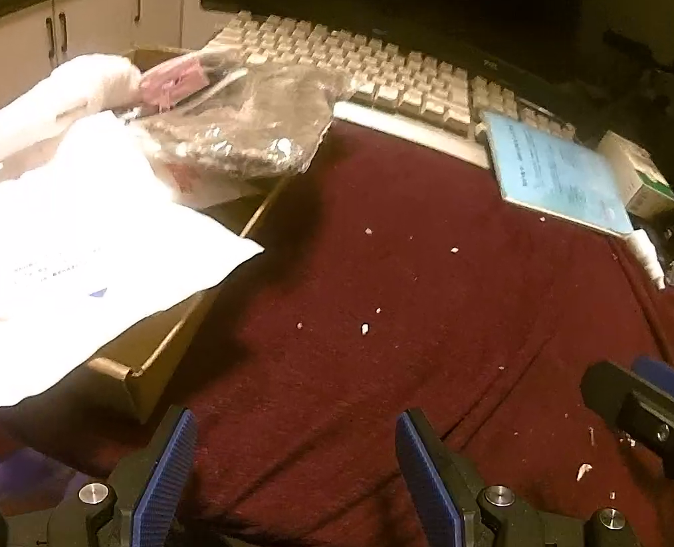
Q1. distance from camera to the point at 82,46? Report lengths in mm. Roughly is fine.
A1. roughly 920 millimetres

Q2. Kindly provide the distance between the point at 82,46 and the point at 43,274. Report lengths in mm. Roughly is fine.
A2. roughly 1248 millimetres

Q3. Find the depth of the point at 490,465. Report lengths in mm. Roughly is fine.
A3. roughly 162 millimetres

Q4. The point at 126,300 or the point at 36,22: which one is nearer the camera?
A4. the point at 126,300

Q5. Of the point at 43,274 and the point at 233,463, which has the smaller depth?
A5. the point at 43,274

